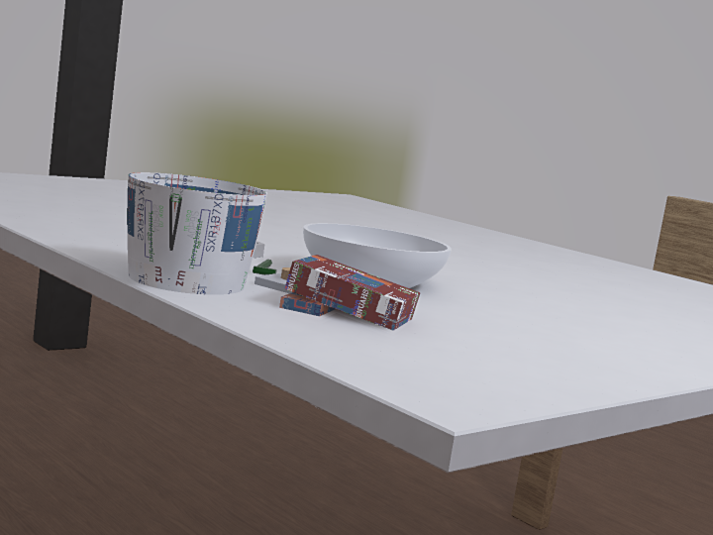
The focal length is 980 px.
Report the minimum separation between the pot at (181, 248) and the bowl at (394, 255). 0.102 meters.
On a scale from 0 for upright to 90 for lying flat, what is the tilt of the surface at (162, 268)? 8 deg.
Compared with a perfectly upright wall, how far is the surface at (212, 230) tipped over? 6 deg.
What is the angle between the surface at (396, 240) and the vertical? 14 deg.
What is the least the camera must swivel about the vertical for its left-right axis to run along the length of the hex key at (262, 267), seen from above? 83 deg.
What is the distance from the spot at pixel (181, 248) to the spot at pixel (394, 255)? 0.264 meters.
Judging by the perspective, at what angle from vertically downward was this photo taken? 81 deg.
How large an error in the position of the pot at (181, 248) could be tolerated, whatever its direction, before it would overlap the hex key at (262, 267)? 0.053 meters.
